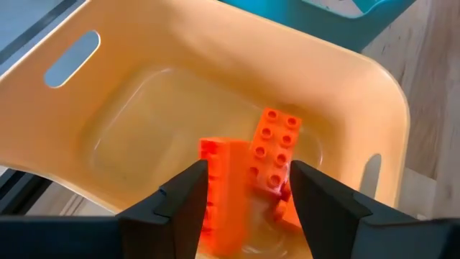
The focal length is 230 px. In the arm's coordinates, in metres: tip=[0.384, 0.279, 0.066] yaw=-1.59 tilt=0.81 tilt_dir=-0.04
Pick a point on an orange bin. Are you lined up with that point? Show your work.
Orange bin: at (194, 63)
Where the gripper would land if lowered straight down: (244, 198)
Error right in the image ≈ -0.041 m
Error up in the image ≈ 0.112 m
Image right, in the arm's axes = (cos(yaw), sin(yaw)) = (cos(-1.59), sin(-1.59)) = (-0.019, -1.000)
Image up, in the arm's axes = (-sin(yaw), cos(yaw)) = (1.000, -0.019)
Move = error right × image right + error up × image up = -0.041 × (-0.019, -1.000) + 0.112 × (1.000, -0.019) = (0.113, 0.039) m
Goal = tip + move = (0.384, 0.279) + (0.113, 0.039) = (0.497, 0.318) m
Distance to move = √(0.113² + 0.039²) = 0.120 m
Lined up (within 0.02 m)? 0.120 ≥ 0.02, so no
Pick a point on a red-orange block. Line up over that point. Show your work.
Red-orange block: at (275, 137)
Where the gripper would land if lowered straight down: (244, 198)
Error right in the image ≈ 0.024 m
Error up in the image ≈ 0.041 m
Image right, in the arm's axes = (cos(yaw), sin(yaw)) = (cos(-1.59), sin(-1.59)) = (-0.019, -1.000)
Image up, in the arm's axes = (-sin(yaw), cos(yaw)) = (1.000, -0.019)
Move = error right × image right + error up × image up = 0.024 × (-0.019, -1.000) + 0.041 × (1.000, -0.019) = (0.041, -0.025) m
Goal = tip + move = (0.384, 0.279) + (0.041, -0.025) = (0.425, 0.254) m
Distance to move = √(0.041² + (-0.025)²) = 0.048 m
Lined up before the move (within 0.02 m)? 0.048 ≥ 0.02, so no
